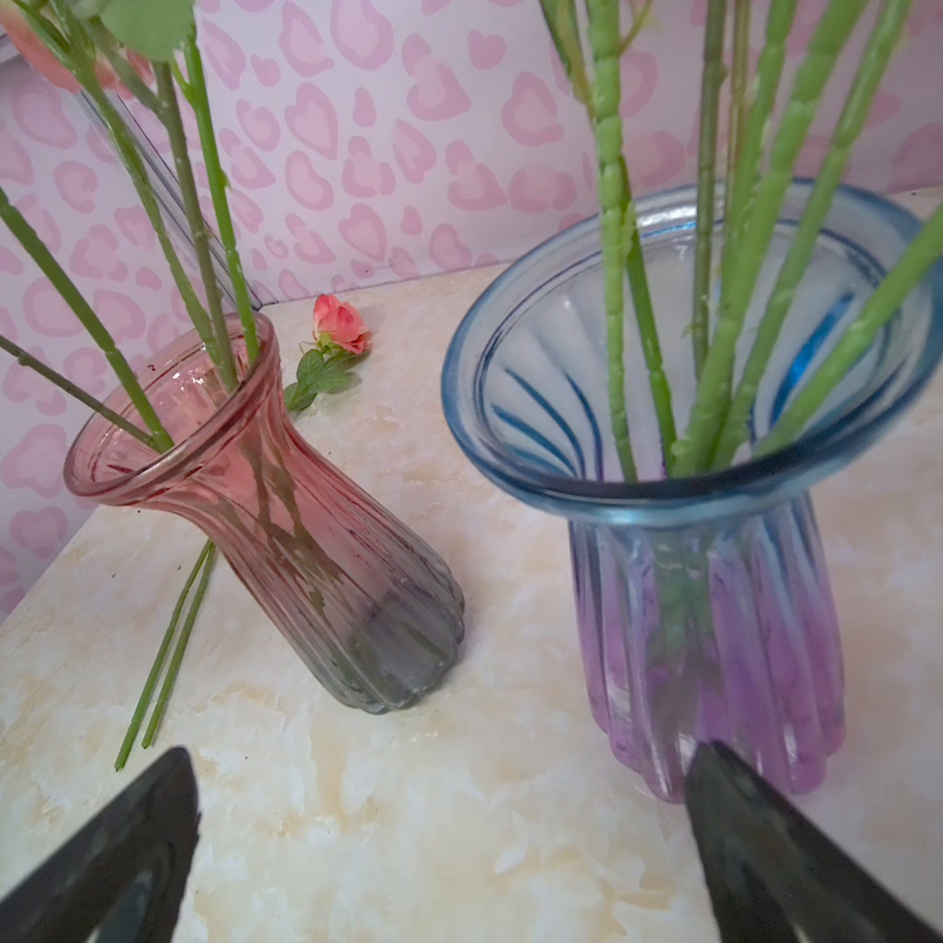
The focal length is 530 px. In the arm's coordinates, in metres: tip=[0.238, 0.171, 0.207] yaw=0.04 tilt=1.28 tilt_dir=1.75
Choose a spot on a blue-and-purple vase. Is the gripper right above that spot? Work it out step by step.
Blue-and-purple vase: pixel (702, 621)
Where the gripper would land: (631, 920)
Offset right in the image ≈ 0.055 m
Offset up in the image ≈ 0.045 m
Image right, in the arm's axes = (cos(yaw), sin(yaw)) = (cos(0.04), sin(0.04)) = (0.999, 0.040)
Image up, in the arm's axes = (-sin(yaw), cos(yaw)) = (-0.040, 0.999)
Move = offset right · image right + offset up · image up = 0.055 · (0.999, 0.040) + 0.045 · (-0.040, 0.999) = (0.053, 0.047) m
Goal = tip + move = (0.238, 0.171) + (0.053, 0.047) = (0.291, 0.218) m
Distance to move = √(0.053² + 0.047²) = 0.071 m
Lined up (within 0.02 m)? 0.071 ≥ 0.02, so no
